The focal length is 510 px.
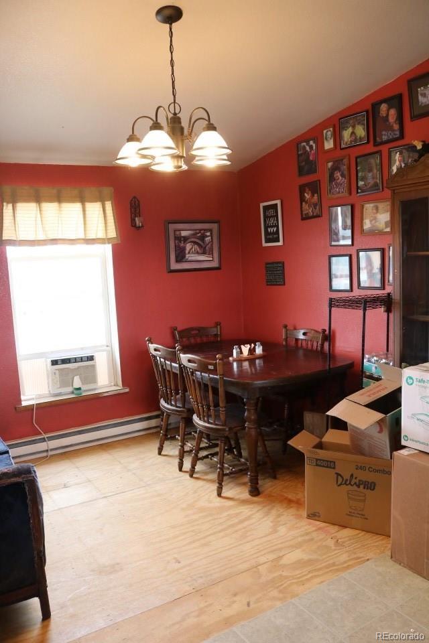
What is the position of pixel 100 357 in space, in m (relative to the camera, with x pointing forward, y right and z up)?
(4.35, -0.96, -0.30)

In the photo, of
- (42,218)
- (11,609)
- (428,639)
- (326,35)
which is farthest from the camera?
(42,218)

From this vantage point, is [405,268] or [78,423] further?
[78,423]

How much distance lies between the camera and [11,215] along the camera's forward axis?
3723mm

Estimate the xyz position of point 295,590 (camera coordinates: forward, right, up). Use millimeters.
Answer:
(2234, 354, -1171)

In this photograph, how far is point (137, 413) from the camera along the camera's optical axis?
173 inches

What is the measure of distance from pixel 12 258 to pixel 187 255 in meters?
1.44

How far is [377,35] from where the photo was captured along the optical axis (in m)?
2.74

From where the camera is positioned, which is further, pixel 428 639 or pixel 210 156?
pixel 210 156

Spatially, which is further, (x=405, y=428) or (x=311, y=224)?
(x=311, y=224)

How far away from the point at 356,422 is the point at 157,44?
2.20 meters

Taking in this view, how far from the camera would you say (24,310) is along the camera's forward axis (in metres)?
3.98

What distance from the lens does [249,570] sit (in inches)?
94.8

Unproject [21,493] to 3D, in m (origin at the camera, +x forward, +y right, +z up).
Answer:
(2.05, -0.77, -0.69)

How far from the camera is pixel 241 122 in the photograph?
12.2 ft

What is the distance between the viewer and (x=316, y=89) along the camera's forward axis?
3.30 metres

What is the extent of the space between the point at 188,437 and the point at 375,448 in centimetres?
194

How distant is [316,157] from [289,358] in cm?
151

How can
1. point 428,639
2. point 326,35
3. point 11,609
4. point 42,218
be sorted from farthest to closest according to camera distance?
point 42,218 → point 326,35 → point 11,609 → point 428,639

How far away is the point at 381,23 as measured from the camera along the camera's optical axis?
2641mm

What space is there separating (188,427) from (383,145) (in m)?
2.71

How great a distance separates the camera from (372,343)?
3555 millimetres

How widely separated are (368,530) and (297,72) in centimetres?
264
